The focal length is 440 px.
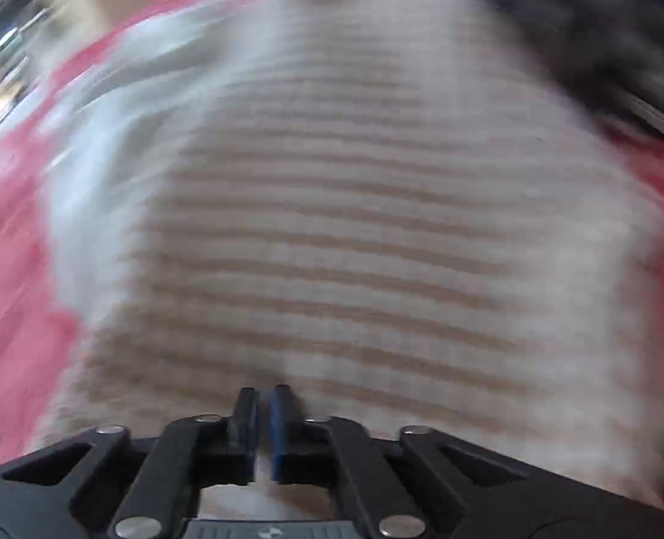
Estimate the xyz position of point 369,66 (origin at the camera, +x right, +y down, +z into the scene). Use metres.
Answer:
(0.021, -0.101, 0.209)

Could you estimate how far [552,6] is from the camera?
0.689 feet

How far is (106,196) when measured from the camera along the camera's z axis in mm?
237

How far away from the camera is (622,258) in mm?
137

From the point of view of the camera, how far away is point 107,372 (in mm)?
151

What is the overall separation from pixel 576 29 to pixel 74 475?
11.69 inches

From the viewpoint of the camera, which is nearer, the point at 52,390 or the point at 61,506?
the point at 61,506

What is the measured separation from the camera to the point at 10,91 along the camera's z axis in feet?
4.94

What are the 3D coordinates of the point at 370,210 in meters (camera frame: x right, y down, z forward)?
(0.015, -0.022, 0.169)

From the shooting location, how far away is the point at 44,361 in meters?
0.23

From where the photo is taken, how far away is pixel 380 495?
0.07 metres

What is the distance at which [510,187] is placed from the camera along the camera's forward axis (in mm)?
159

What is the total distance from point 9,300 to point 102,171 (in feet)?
0.43

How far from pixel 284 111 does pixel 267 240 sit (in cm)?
7.2

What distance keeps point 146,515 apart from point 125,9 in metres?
1.60

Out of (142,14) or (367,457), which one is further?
(142,14)

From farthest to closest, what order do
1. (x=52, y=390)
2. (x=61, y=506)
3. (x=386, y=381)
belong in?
(x=52, y=390), (x=386, y=381), (x=61, y=506)

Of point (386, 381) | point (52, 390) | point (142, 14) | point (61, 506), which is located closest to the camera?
point (61, 506)

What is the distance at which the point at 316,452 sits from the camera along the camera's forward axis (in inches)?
3.36

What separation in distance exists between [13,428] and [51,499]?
219 mm

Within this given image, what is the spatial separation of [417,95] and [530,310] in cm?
11.0

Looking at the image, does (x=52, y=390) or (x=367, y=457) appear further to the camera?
(x=52, y=390)

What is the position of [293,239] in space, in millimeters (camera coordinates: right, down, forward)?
(-14, -11, 166)
